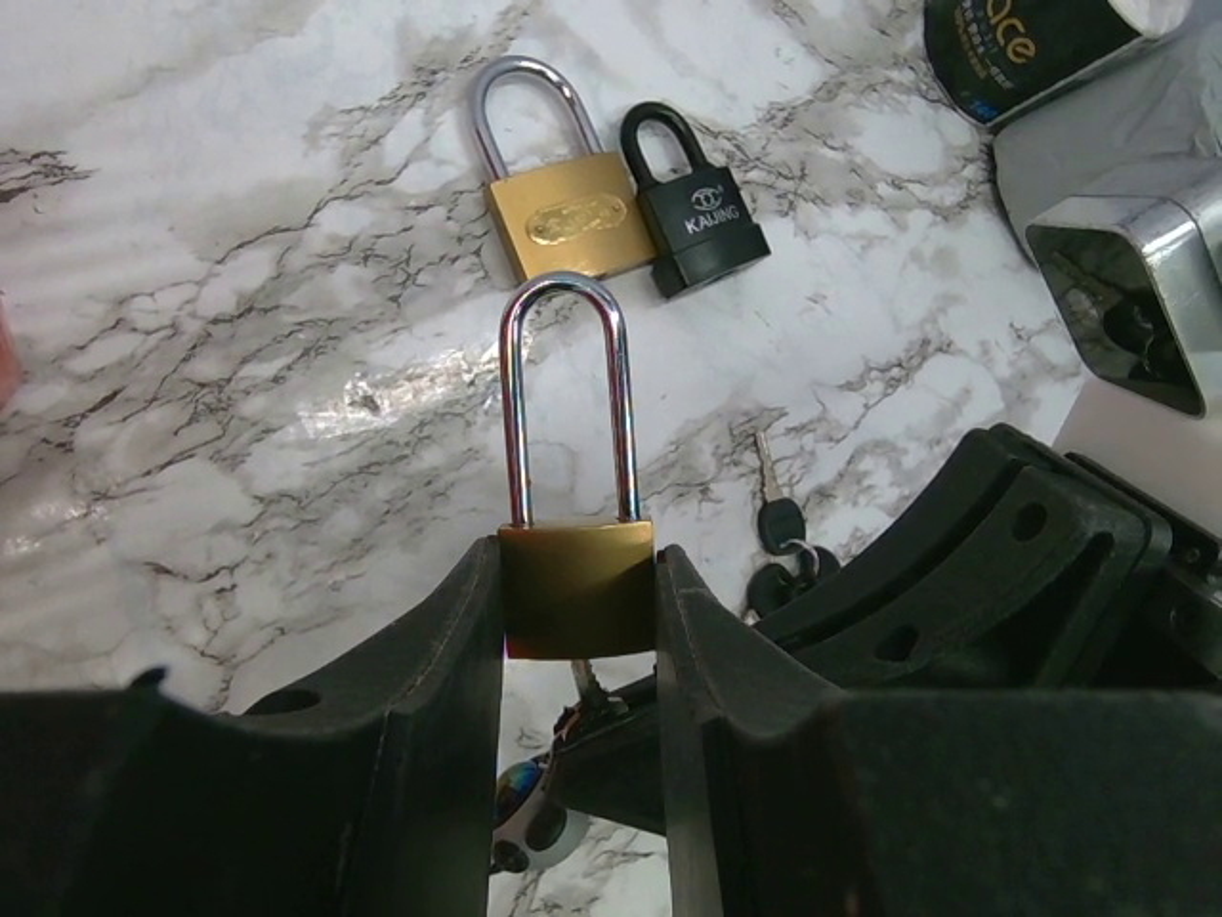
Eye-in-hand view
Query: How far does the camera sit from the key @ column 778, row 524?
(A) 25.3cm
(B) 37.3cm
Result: (B) 37.3cm
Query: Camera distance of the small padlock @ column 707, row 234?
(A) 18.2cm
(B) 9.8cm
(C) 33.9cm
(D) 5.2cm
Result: (C) 33.9cm
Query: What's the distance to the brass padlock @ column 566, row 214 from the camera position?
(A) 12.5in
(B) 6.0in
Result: (A) 12.5in
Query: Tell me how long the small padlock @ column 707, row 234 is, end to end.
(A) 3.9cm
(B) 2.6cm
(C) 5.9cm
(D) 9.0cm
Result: (D) 9.0cm
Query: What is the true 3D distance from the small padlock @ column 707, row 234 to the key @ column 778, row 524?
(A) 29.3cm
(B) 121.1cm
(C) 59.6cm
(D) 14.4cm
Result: (D) 14.4cm
